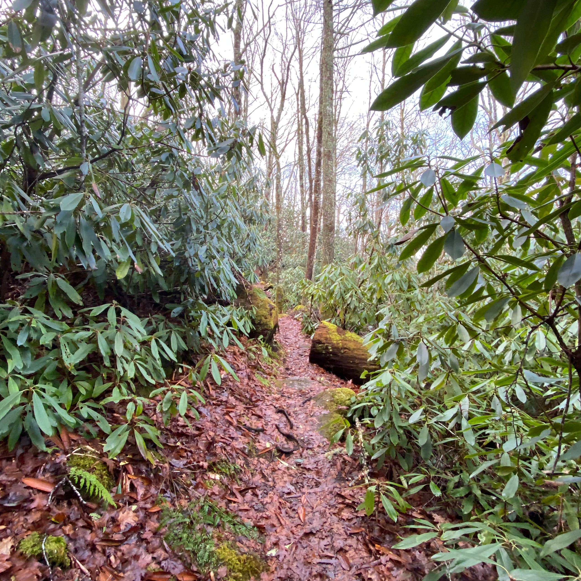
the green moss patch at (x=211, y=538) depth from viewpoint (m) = 1.40
